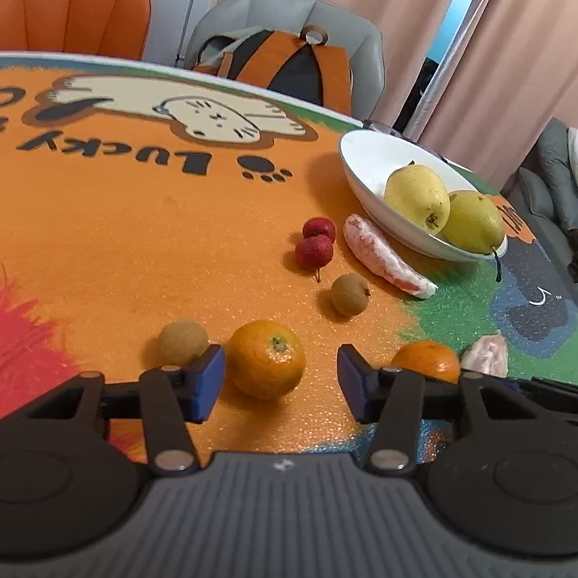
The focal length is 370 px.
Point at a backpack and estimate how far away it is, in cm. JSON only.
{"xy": [279, 61], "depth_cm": 70.1}
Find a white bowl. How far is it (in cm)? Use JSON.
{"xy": [372, 155], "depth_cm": 39.1}
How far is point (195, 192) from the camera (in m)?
0.283
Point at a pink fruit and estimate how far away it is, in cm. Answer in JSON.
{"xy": [317, 226], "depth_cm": 26.8}
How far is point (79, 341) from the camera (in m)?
0.168
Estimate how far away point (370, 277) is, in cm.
28.0
